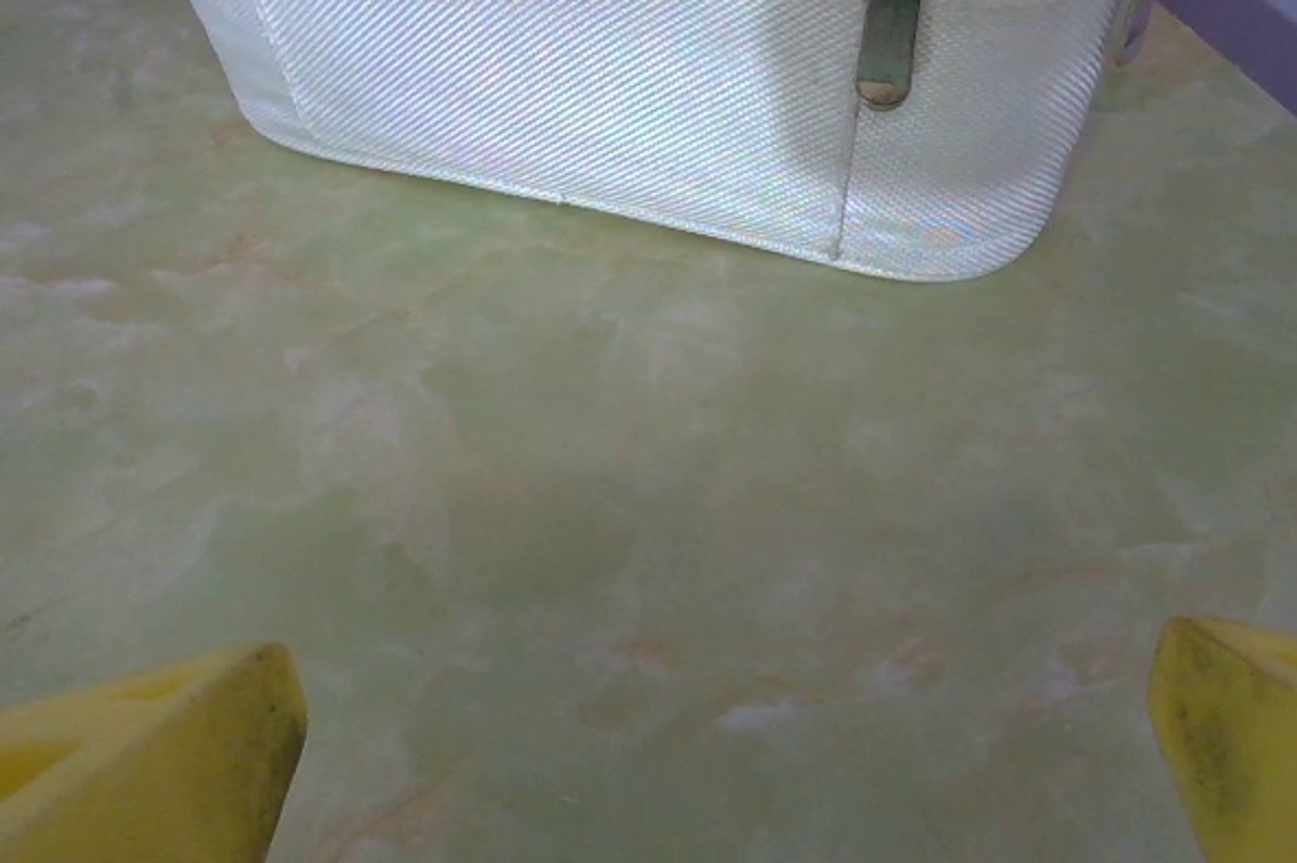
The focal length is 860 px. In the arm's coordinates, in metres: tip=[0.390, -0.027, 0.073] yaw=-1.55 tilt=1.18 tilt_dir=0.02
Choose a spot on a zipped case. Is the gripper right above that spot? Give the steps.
Zipped case: at (660, 9)
Going straight down, the gripper lands at: (730, 820)
Error right in the picture ≈ -0.010 m
Error up in the picture ≈ 0.140 m
Picture right, in the arm's axes = (cos(yaw), sin(yaw)) = (cos(-1.55), sin(-1.55)) = (0.021, -1.000)
Picture up, in the arm's axes = (-sin(yaw), cos(yaw)) = (1.000, 0.021)
Move = error right × picture right + error up × picture up = -0.010 × (0.021, -1.000) + 0.140 × (1.000, 0.021) = (0.140, 0.013) m
Goal = tip + move = (0.390, -0.027) + (0.140, 0.013) = (0.530, -0.014) m
Distance to move = √(0.140² + 0.013²) = 0.141 m
Lined up (within 0.02 m)? 0.141 ≥ 0.02, so no
